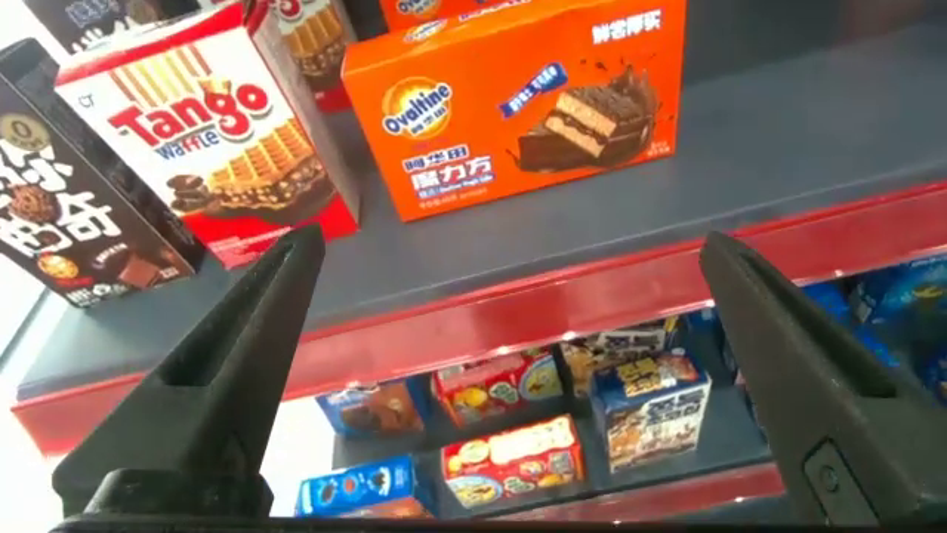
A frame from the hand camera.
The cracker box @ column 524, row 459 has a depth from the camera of 527 millimetres.
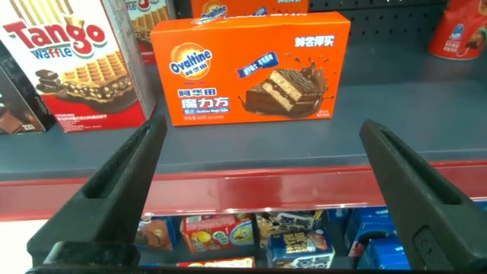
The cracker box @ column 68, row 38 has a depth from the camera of 209 millimetres.
